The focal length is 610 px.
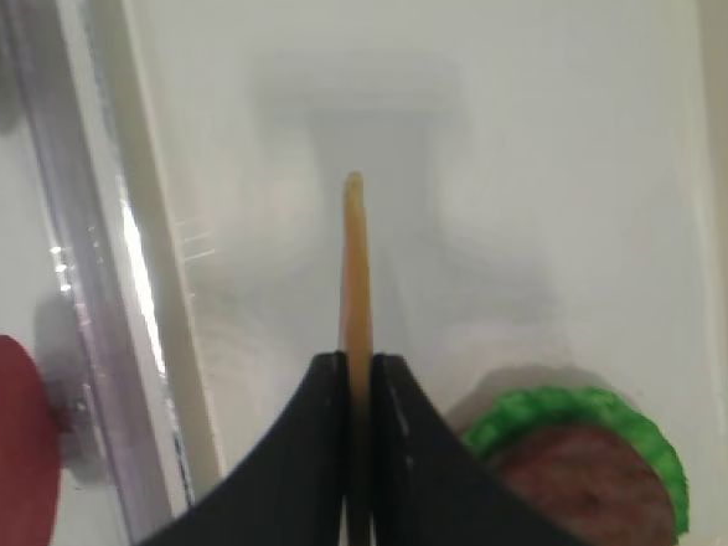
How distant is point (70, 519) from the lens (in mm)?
243

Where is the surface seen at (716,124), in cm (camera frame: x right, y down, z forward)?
(14.9, -6.3, 25.8)

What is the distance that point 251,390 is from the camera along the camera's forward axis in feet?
0.811

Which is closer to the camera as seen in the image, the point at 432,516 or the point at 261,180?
the point at 432,516

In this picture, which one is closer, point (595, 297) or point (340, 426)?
point (340, 426)

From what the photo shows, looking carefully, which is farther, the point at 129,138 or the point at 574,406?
the point at 574,406

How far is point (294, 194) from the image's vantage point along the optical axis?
0.784ft

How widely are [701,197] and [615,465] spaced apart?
120mm

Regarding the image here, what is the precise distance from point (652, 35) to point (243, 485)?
252mm

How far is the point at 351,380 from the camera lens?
106 millimetres

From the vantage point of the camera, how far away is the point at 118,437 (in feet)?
0.778

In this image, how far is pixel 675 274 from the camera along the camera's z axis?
26.7cm

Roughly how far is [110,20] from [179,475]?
0.571ft

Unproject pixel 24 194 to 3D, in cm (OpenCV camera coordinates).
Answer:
(-12.6, -2.9, 22.3)

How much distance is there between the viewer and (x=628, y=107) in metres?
0.252

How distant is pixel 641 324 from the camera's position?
0.269 m

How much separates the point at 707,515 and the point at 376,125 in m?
0.234
